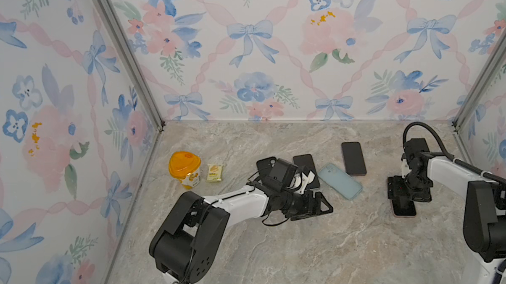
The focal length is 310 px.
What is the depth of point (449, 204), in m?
1.01
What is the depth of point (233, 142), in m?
1.17
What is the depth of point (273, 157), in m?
1.12
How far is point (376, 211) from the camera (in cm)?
99.5
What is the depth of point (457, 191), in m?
0.65
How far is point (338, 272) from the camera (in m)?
0.87
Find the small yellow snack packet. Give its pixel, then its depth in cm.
(214, 172), 106.4 cm
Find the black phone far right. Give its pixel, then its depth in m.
(354, 165), 1.097 m
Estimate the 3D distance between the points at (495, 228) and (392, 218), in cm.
44.3
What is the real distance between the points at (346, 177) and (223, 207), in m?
0.60
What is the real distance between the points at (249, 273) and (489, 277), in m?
0.57
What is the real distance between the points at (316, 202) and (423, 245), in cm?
36.2
